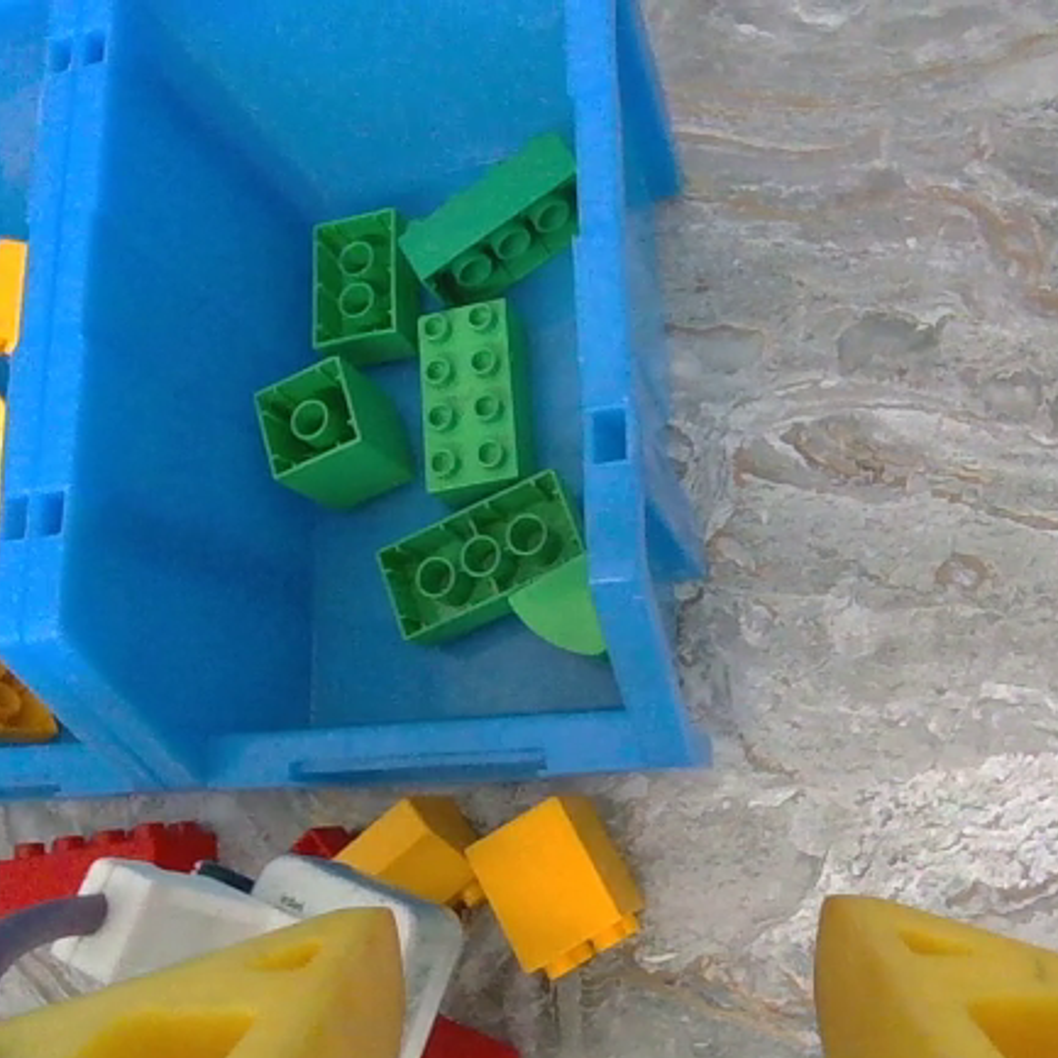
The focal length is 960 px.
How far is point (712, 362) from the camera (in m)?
0.316
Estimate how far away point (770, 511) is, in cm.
30.1
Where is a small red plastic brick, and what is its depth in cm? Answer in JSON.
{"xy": [40, 873], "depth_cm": 30.7}
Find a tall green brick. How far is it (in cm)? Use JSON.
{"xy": [475, 343], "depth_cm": 31.4}
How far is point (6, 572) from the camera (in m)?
0.232
